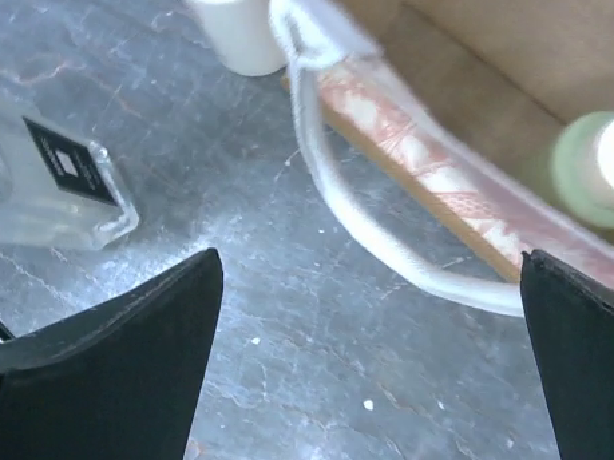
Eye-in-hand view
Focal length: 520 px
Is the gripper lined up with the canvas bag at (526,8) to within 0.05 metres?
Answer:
no
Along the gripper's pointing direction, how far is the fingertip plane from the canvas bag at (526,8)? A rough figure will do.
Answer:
25 centimetres
